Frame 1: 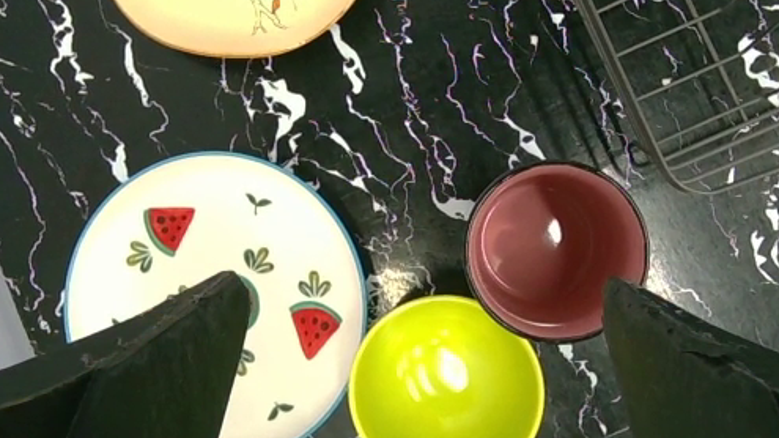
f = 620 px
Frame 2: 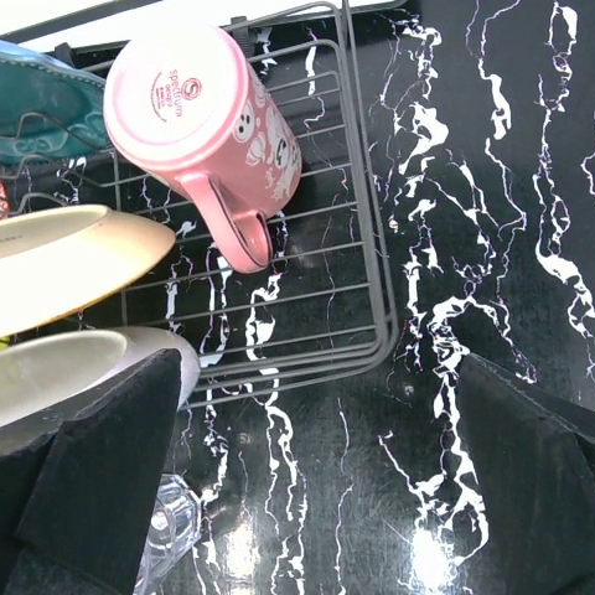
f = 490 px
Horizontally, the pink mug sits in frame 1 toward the right.
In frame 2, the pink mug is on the left.
